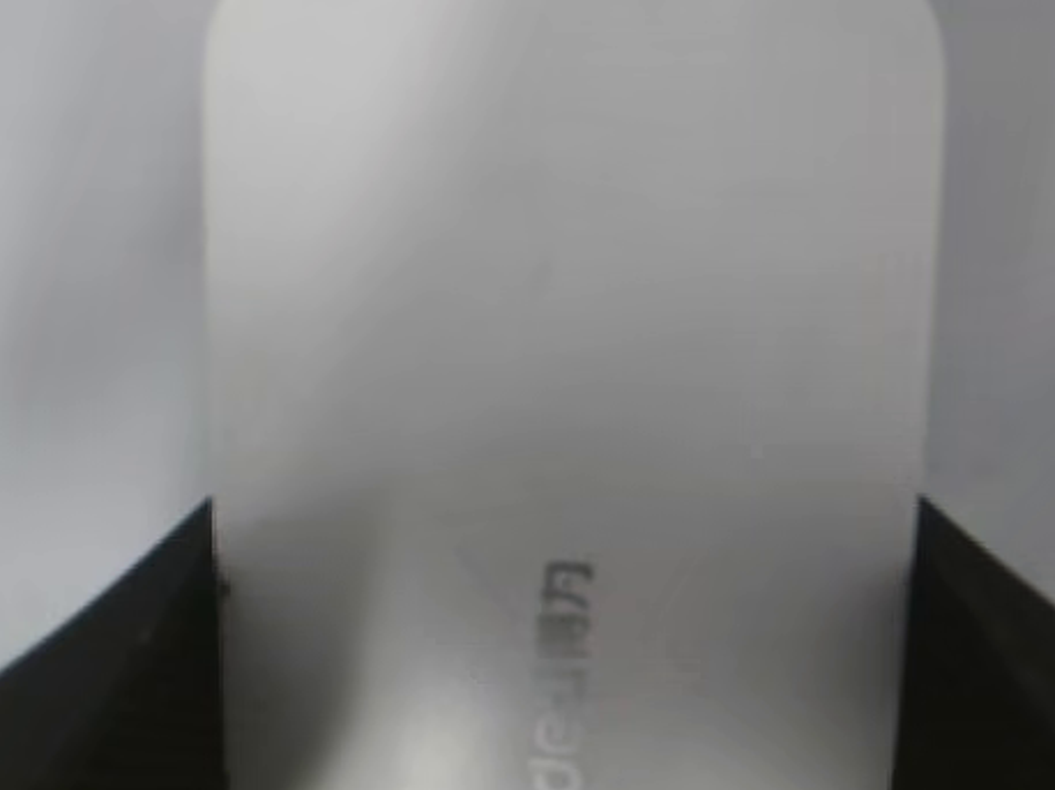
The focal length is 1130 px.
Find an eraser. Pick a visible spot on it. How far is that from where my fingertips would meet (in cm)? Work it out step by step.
Where the fingertips would meet: pixel (556, 559), depth ≈ 12.1 cm
Eraser: pixel (563, 226), depth ≈ 9.8 cm
Forward = object depth - fingertip depth = 9.8 - 12.1 = -2.3 cm
Right of the fingertips ≈ 0.1 cm
Down from the fingertips ≈ -3.4 cm
Straight-line distance = √(forward² + right² + down²) = √((-2.3)² + 0.1² + (-3.4)²) = 4.1 cm
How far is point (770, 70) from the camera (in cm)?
9.6
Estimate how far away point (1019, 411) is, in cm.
13.6
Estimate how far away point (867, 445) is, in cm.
10.0
